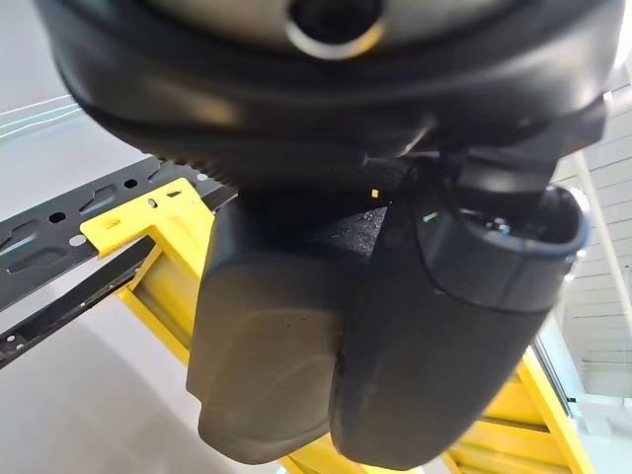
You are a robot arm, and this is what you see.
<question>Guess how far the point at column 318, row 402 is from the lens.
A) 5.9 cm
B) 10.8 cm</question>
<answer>B) 10.8 cm</answer>
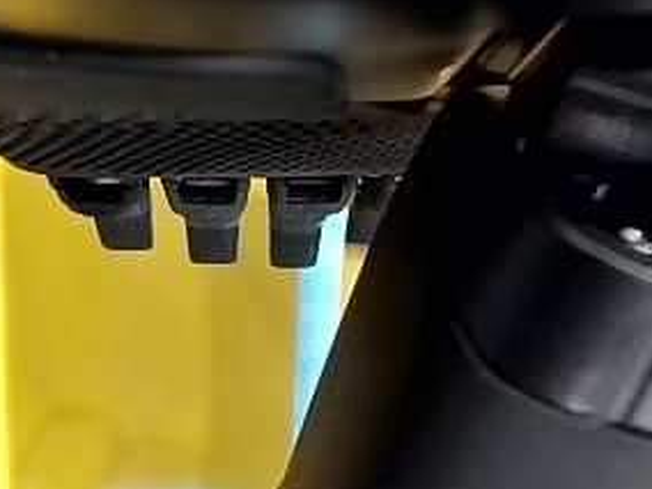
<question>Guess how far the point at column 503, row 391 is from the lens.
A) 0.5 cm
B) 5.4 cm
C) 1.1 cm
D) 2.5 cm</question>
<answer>B) 5.4 cm</answer>
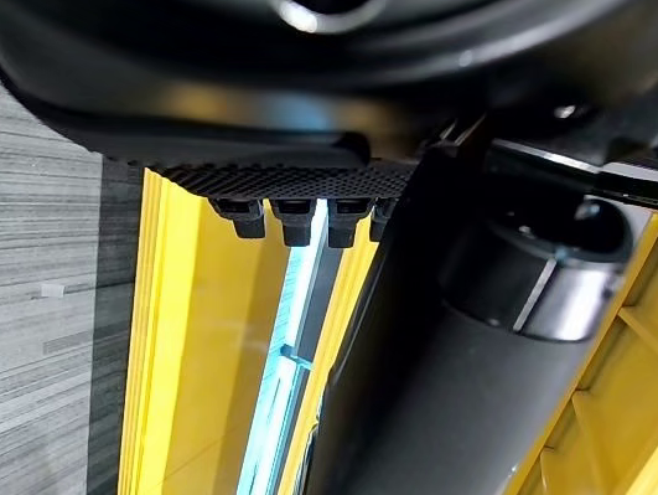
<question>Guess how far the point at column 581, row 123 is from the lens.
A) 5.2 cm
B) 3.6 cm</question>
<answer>A) 5.2 cm</answer>
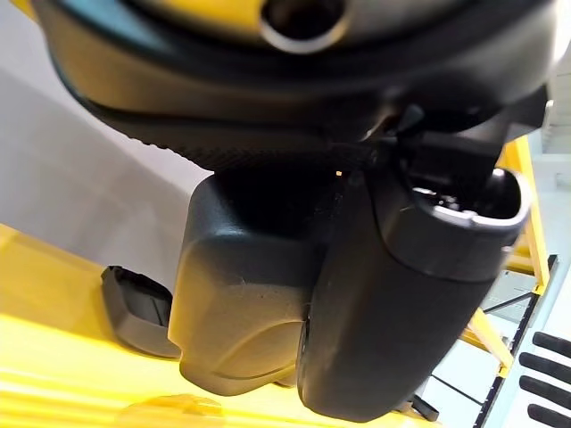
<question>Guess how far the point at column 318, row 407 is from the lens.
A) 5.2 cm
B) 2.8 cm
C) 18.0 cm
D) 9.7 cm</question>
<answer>D) 9.7 cm</answer>
